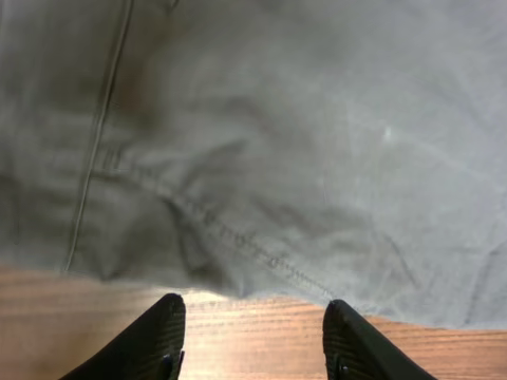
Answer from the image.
In the approach direction, what's the distance between the fingertips and the grey cloth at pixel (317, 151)? Use cm.
7.0
Sideways distance, fingertips to the grey cloth? Use cm. Positive means right.
+2.6
Looking at the wrist feed, should the fingers be moved up or down to point at the grey cloth?
up
